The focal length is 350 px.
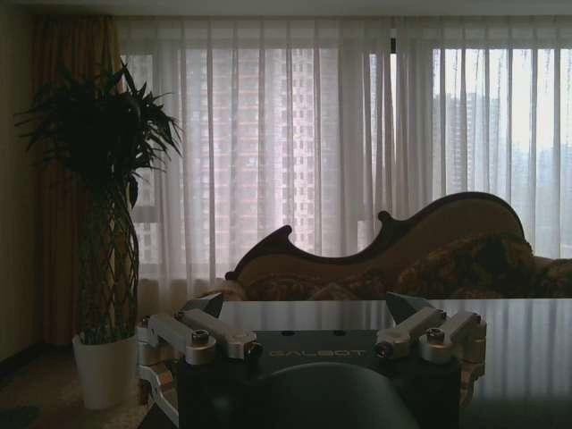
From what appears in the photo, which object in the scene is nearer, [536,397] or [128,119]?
[536,397]

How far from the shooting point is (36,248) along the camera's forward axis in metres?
2.349

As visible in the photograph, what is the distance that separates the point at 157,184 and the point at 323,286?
1.483m

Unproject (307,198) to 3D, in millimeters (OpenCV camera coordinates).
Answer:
(150, -148, 2530)

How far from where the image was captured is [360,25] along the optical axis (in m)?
2.500

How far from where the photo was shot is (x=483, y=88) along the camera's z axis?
2.551 m

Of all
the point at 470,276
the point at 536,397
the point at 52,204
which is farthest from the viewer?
the point at 52,204

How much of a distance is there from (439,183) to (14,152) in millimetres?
2853

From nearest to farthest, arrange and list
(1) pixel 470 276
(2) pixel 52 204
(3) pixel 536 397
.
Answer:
1. (3) pixel 536 397
2. (1) pixel 470 276
3. (2) pixel 52 204

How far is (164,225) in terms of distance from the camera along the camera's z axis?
253.0 centimetres

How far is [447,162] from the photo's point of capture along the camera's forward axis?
2564 mm

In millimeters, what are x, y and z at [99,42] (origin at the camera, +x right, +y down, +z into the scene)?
(-1249, -1181, 2329)

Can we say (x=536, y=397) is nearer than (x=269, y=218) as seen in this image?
Yes

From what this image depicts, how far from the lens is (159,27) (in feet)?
8.090

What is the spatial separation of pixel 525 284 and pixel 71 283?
266.6cm

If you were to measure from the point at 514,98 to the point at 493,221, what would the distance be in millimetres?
1215

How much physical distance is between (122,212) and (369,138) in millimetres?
1699

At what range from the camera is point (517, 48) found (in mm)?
2540

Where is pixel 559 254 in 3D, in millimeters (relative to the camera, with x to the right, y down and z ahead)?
(1993, 255, 2556)

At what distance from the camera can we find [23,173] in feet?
7.416

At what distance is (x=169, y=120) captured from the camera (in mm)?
1923

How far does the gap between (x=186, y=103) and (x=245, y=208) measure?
85.8 cm
